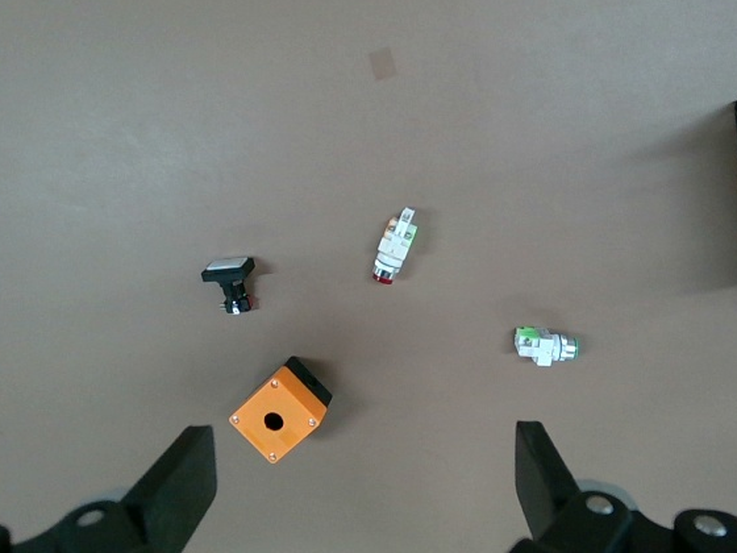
the orange box at 286,408 grip opening:
10 cm
